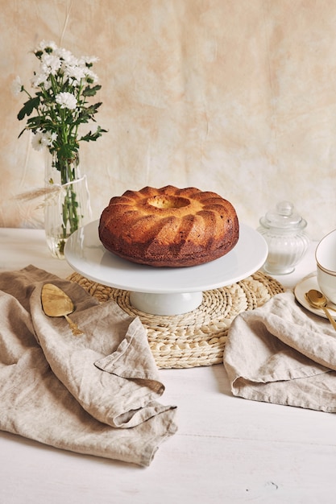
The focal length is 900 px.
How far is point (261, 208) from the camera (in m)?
1.812
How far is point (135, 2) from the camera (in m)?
1.674
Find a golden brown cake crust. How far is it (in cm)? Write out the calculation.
Pixel: (169, 227)
Edge pixels: (100, 225), (238, 227)
Size in pixels = sqrt((238 - 100)^2 + (227 - 225)^2) = 138 px
Actual size: about 21.6 cm
Distance = focal length * actual size / size in pixels = 900 * 21.6 / 138 = 140.9 cm
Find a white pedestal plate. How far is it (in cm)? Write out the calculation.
Pixel: (164, 278)
Edge pixels: (69, 264), (258, 269)
Size in pixels = sqrt((258 - 69)^2 + (269 - 264)^2) = 189 px
Actual size: about 29.6 cm
Distance = focal length * actual size / size in pixels = 900 * 29.6 / 189 = 141.0 cm
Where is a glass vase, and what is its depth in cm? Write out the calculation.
Pixel: (64, 201)
Edge pixels: (61, 258), (67, 159)
Size in pixels = sqrt((67 - 61)^2 + (258 - 159)^2) = 99 px
Actual size: about 18.2 cm
Distance = focal length * actual size / size in pixels = 900 * 18.2 / 99 = 165.5 cm
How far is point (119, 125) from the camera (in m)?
1.768
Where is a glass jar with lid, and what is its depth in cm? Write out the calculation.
Pixel: (284, 238)
Edge pixels: (284, 201), (284, 274)
Size in pixels = 274 - 201 = 73 px
Actual size: about 13.1 cm
Distance = focal length * actual size / size in pixels = 900 * 13.1 / 73 = 161.5 cm
